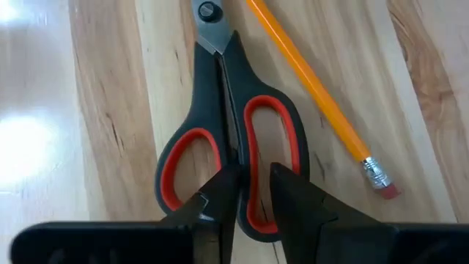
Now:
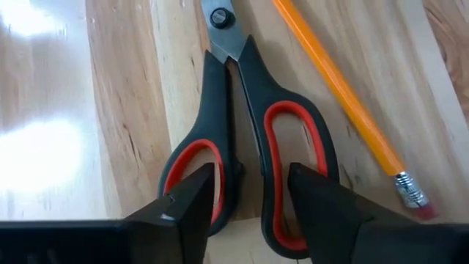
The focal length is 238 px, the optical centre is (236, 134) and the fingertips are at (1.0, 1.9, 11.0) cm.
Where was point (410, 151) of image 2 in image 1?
[374, 138]
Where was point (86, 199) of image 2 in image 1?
[67, 189]
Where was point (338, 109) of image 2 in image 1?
[311, 103]
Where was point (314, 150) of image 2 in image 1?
[289, 143]
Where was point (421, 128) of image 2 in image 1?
[384, 119]
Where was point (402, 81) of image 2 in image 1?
[368, 76]
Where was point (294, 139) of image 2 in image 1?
[271, 131]
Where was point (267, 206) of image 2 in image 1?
[242, 194]
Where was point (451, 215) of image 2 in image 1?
[409, 193]
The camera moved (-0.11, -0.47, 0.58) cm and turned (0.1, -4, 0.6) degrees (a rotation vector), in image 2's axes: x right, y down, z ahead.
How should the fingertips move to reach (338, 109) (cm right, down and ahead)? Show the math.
Same point in image 1: (311, 103)
Lens distortion: small
With the camera's turn undone = (311, 103) rotated by (-0.1, 4, -0.6) degrees = (329, 102)
Parallax in x = 329 - 338 = -9 px, too small to triangulate
Depth ≈ 10.3 cm
Right of the camera = (x - centre x) × depth / focal length = (338 - 236) × 10.3 / 238 = 4.4 cm
Down from the camera = (y - centre y) × depth / focal length = (109 - 134) × 10.3 / 238 = -1.1 cm
Offset = (right, down, depth) - fingertips = (4.4, -1.1, 10.3) - (1.0, 1.9, 11.0) = (3.4, -3.0, -0.7) cm
If I closed now, would that point be between the fingertips? no
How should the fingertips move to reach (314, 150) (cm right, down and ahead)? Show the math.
Same point in image 1: (289, 143)
Lens distortion: small
With the camera's turn undone = (289, 143) rotated by (-0.1, 4, -0.6) degrees = (307, 143)
Parallax in x = 307 - 314 = -7 px, too small to triangulate
Depth ≈ 10.3 cm
Right of the camera = (x - centre x) × depth / focal length = (314 - 236) × 10.3 / 238 = 3.4 cm
Down from the camera = (y - centre y) × depth / focal length = (150 - 134) × 10.3 / 238 = 0.7 cm
Offset = (right, down, depth) - fingertips = (3.4, 0.7, 10.3) - (1.0, 1.9, 11.0) = (2.4, -1.2, -0.7) cm
If I closed now, would that point be between the fingertips? maybe
